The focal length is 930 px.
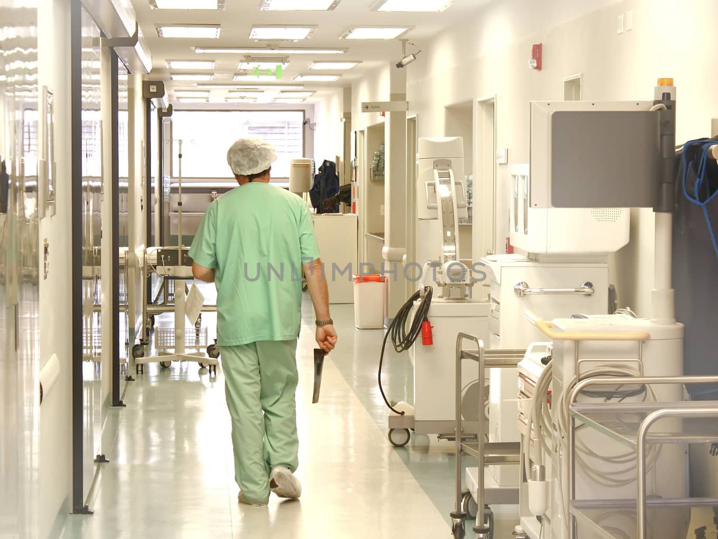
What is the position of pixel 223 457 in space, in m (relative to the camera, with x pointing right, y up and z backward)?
(-0.76, -1.06, -5.25)

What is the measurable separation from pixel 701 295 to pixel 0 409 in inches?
98.3

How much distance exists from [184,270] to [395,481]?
354 cm

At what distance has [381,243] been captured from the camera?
12702 millimetres

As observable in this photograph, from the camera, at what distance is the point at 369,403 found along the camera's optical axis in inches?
260

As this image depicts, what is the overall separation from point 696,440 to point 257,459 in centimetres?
258

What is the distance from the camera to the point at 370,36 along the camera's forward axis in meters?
9.05

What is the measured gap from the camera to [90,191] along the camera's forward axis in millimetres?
4600

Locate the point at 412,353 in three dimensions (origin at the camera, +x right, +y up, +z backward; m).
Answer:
(0.35, -0.54, -5.99)

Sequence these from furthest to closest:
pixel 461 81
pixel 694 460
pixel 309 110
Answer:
pixel 309 110 > pixel 461 81 > pixel 694 460

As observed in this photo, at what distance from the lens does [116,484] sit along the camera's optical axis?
15.5 ft

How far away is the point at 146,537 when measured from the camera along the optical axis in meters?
4.00

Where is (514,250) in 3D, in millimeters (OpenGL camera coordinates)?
(1006, 123, -6011)

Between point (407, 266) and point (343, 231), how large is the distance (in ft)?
8.50

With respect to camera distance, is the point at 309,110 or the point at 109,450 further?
the point at 309,110

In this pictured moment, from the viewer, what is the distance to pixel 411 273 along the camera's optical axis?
1011cm

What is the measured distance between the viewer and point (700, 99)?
13.0 feet

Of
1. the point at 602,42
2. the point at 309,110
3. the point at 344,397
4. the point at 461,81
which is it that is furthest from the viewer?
the point at 309,110

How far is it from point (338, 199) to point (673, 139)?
36.2 feet

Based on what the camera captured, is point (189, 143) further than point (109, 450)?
Yes

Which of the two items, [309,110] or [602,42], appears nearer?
[602,42]

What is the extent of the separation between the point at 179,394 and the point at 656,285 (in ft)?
14.9

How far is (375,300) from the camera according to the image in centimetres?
1009
